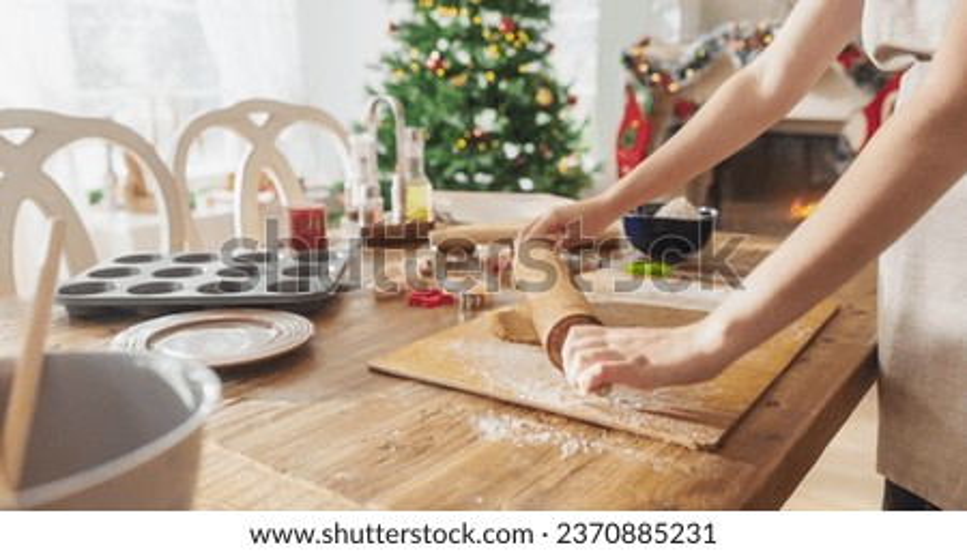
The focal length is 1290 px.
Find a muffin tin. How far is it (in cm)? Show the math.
Location: (205, 282)
Endpoints: (59, 290), (342, 273)
Apparent span = √((342 - 59)² + (290 - 273)²) = 284 px
Physical span ≈ 35.8 cm
Depth = focal length · physical span / apparent span = 1290 · 35.8 / 284 = 162.6 cm
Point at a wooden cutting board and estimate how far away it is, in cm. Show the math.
Location: (624, 404)
Endpoints: (370, 366), (770, 383)
Apparent span = √((770 - 370)² + (383 - 366)²) = 400 px
Physical span ≈ 42.6 cm
Depth = focal length · physical span / apparent span = 1290 · 42.6 / 400 = 137.4 cm
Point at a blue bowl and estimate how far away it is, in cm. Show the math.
Location: (669, 232)
Endpoints: (626, 230), (712, 232)
Apparent span = √((712 - 626)² + (232 - 230)²) = 86 px
Physical span ≈ 12.5 cm
Depth = focal length · physical span / apparent span = 1290 · 12.5 / 86 = 187.5 cm
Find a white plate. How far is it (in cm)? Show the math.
Location: (218, 336)
Endpoints: (112, 342), (314, 329)
Apparent span = √((314 - 112)² + (342 - 329)²) = 202 px
Physical span ≈ 23.4 cm
Depth = focal length · physical span / apparent span = 1290 · 23.4 / 202 = 149.4 cm
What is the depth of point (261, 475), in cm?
121.4
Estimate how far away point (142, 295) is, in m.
1.587
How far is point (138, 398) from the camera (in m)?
1.127
